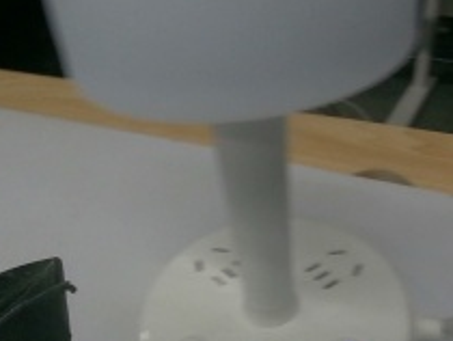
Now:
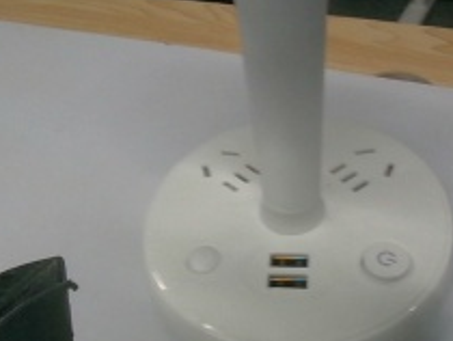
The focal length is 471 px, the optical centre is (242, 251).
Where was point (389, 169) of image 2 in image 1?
[357, 269]
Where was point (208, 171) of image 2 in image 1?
[200, 266]
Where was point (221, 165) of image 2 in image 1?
[211, 260]
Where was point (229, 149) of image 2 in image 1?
[219, 246]
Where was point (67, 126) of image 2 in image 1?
[81, 214]
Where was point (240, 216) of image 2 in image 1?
[225, 309]
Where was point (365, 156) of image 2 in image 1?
[336, 256]
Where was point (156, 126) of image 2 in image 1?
[159, 216]
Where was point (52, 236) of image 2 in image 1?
hidden
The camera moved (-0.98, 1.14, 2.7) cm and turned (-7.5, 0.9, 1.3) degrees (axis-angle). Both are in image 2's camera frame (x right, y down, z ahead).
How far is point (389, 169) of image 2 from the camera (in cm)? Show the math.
In image 1: (357, 269)
Lens distortion: small
Without the rotation = (357, 269) rotated by (7.5, -0.9, -1.3) degrees = (349, 205)
Disparity in x = 349 - 389 = -40 px
Pixels from centre = 349 - 242 = 107 px
Depth = (focal length * move right - pixels from centre * move ahead) / disparity = (471 * (-0.98) - 107 * 2.7) / (-40) = (-461.58 - 288.9) / (-40) = -750.48 / (-40) = 18.8 cm
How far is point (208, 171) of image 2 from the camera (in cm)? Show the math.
In image 1: (200, 266)
Lens distortion: small
Without the rotation = (200, 266) rotated by (7.5, -0.9, -1.3) degrees = (192, 205)
Disparity in y = 205 - 171 = 34 px
Pixels from centre = 205 - 251 = -46 px
Depth = (focal length * move down - pixels from centre * move ahead) / disparity = (471 * 1.14 - (-46) * 2.7) / 34 = (536.94 - (-124.2)) / 34 = 661.14 / 34 = 19.4 cm
